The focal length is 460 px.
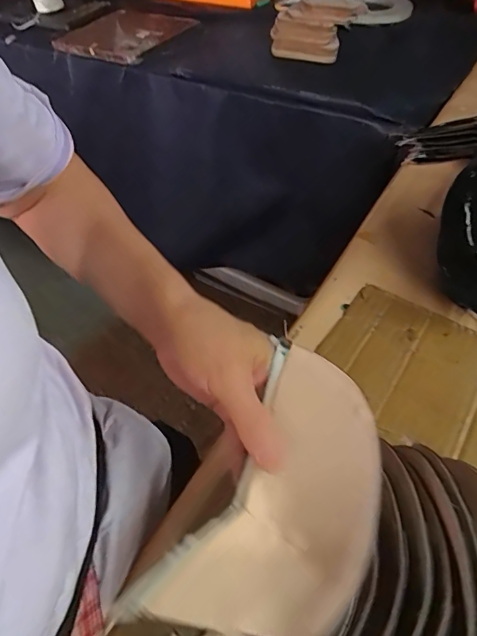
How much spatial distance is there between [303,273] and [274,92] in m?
0.395

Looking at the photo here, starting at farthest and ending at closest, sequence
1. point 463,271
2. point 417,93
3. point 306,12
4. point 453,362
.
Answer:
point 306,12
point 417,93
point 463,271
point 453,362

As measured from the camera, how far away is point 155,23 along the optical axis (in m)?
1.234

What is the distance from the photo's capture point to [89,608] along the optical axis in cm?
28.5

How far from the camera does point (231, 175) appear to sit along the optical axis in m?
1.004

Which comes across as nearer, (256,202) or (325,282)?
(325,282)

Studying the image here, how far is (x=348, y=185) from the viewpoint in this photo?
0.848m

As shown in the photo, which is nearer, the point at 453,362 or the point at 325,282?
the point at 453,362

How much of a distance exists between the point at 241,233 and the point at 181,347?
82.3 cm

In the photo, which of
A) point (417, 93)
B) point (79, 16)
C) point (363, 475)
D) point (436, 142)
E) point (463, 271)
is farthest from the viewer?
point (79, 16)

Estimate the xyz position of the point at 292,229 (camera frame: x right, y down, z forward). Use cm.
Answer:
(12.0, -19.5, 99.9)

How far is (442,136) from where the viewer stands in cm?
59.2

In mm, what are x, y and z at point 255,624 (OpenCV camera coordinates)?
(8, 135, 219)

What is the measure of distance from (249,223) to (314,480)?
0.853 meters

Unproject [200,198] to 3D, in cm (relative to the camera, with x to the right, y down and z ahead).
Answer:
(-8.9, -28.4, 107.4)

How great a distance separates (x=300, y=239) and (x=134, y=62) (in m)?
0.508

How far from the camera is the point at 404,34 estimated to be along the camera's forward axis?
95.8 cm

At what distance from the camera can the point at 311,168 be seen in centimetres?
87.9

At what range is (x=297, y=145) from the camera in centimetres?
86.7

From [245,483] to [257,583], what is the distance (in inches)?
1.92

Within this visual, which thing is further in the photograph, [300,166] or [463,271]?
[300,166]

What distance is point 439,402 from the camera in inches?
14.63

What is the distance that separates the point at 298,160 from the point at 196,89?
0.243 metres
